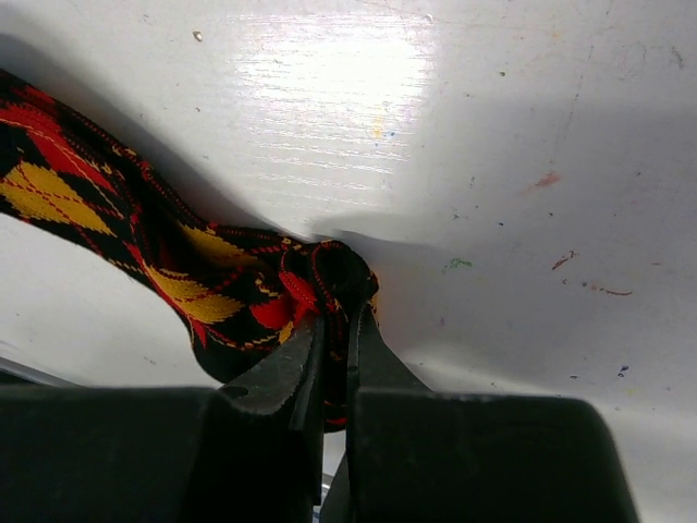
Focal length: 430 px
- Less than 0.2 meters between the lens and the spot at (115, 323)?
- Nope.
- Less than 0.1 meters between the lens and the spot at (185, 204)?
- Nope.
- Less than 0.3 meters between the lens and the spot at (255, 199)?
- Yep.
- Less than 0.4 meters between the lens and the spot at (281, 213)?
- Yep.
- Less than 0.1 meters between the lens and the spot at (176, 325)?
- Nope.
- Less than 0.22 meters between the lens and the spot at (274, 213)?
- Yep.
